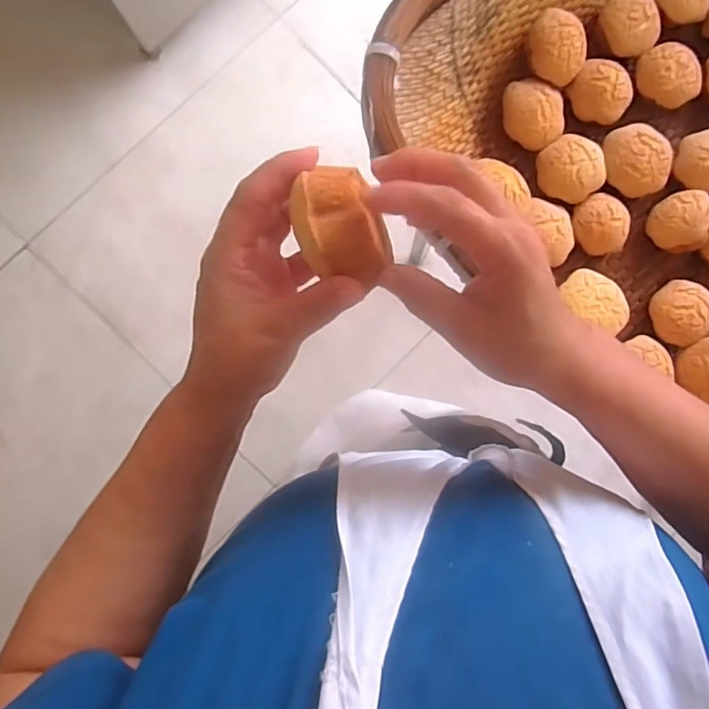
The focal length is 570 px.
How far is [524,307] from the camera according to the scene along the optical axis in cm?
26.1

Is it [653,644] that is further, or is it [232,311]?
[232,311]

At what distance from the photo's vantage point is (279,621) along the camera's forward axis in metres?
0.25

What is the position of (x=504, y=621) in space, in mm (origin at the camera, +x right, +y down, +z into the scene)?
(66, 116, 241)

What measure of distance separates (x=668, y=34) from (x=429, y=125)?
318mm

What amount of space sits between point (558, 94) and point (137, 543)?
1.888 feet

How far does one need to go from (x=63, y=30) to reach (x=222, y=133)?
420mm

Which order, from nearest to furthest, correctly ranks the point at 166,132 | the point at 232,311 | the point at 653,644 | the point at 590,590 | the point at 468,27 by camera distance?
the point at 653,644, the point at 590,590, the point at 232,311, the point at 468,27, the point at 166,132

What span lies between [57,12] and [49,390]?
0.83 meters

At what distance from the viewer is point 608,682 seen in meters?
0.21

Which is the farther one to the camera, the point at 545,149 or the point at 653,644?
the point at 545,149

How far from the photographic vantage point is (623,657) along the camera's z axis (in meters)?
0.22

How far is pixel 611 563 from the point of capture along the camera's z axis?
267mm

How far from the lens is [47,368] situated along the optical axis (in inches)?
56.21

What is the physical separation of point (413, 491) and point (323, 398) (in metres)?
1.02

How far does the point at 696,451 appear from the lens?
299 mm

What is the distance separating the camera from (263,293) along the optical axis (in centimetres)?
30.4

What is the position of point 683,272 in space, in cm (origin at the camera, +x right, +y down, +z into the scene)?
(37.6, -9.2, 61.2)

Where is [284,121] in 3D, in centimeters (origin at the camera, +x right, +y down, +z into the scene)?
(-14.5, -51.3, 130.1)

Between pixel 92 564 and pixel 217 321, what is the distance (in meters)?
0.15

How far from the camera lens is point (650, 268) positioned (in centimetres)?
62.0

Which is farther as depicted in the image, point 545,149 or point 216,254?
point 545,149

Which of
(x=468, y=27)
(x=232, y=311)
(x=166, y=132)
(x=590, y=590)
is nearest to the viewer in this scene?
(x=590, y=590)
